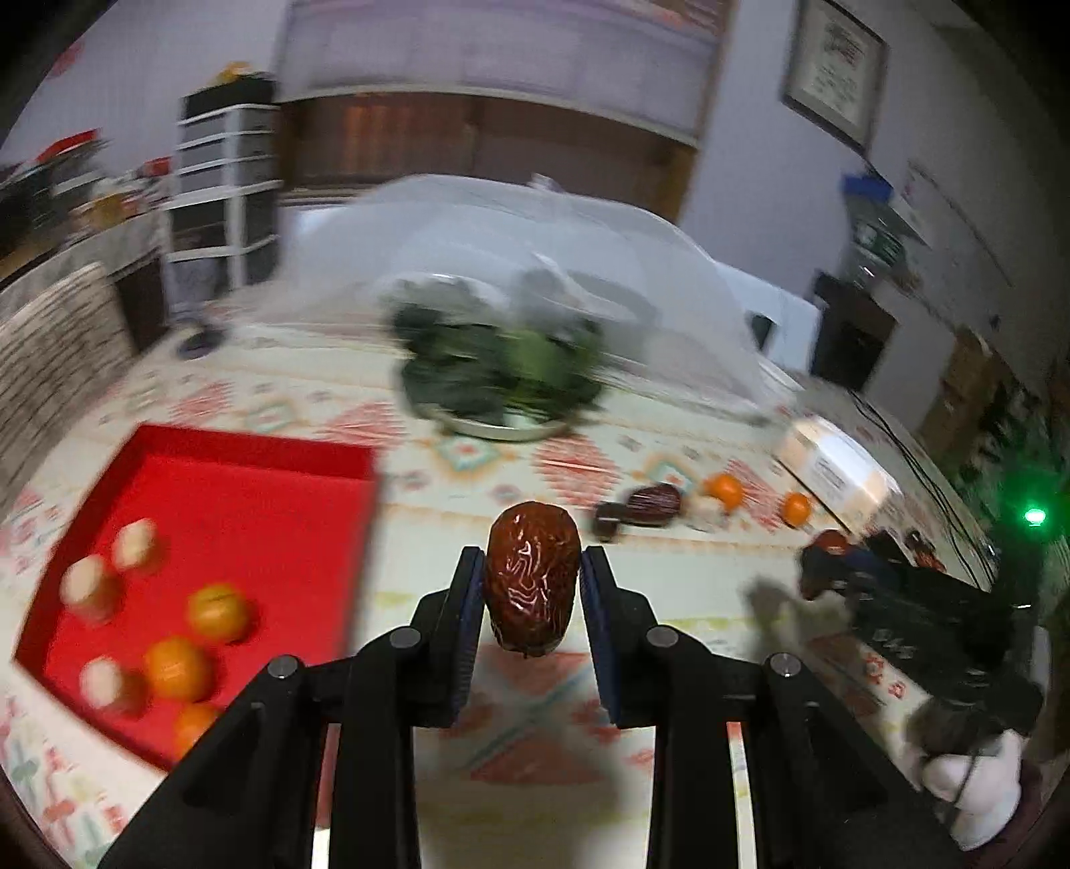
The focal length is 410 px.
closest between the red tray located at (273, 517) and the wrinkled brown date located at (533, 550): The wrinkled brown date
